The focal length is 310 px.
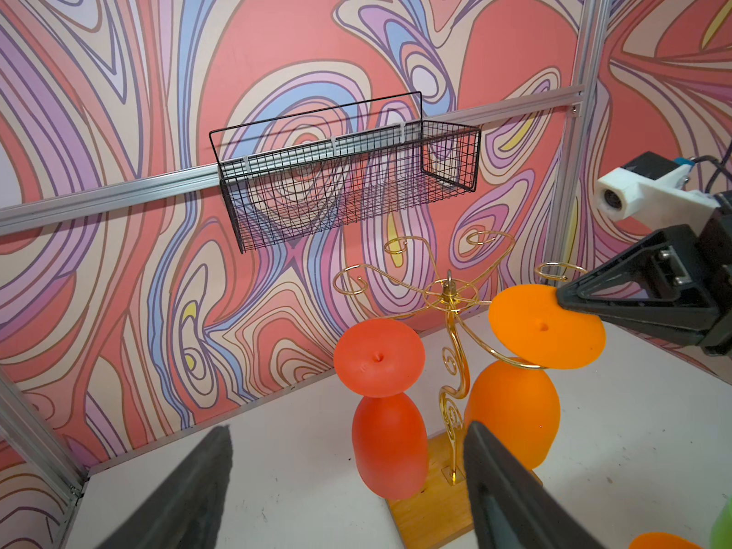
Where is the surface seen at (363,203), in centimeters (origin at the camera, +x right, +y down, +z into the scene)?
(-0.6, -13.8, 63.4)

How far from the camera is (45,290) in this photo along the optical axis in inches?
17.43

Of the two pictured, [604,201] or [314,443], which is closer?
[604,201]

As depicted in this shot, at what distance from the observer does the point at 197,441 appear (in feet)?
1.950

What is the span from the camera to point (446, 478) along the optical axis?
0.478 meters

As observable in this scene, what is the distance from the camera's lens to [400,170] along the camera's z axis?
64.1cm

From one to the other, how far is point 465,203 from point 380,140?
0.284 meters

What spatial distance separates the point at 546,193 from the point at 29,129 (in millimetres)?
1022

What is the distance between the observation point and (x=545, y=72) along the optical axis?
0.687 meters

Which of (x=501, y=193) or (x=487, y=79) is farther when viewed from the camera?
(x=501, y=193)

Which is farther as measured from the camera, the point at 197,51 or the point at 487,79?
the point at 487,79

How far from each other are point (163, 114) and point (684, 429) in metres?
0.933

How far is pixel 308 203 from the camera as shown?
1.917 ft

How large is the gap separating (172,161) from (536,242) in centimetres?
88.5

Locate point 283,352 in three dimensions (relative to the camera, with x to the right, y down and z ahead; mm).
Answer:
(-185, 162, 672)

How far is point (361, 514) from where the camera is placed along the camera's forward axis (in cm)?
46.2

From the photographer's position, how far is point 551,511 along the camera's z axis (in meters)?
0.065

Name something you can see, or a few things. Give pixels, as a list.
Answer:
- gold wire tree [450,291]
